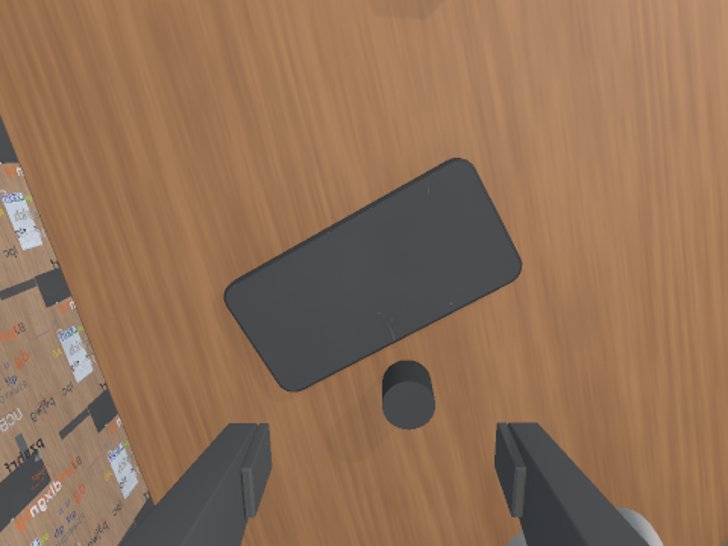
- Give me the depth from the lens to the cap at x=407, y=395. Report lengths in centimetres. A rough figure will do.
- I'd estimate 25 cm.
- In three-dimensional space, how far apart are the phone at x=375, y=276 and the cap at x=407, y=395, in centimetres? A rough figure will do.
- I get 6 cm.
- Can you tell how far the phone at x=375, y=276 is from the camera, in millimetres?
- Approximately 256 mm.
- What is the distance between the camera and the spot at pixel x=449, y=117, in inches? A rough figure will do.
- About 10 in from the camera.
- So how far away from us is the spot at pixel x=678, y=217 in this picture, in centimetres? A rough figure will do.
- I'd estimate 25 cm.
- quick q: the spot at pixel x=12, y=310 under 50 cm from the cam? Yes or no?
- No
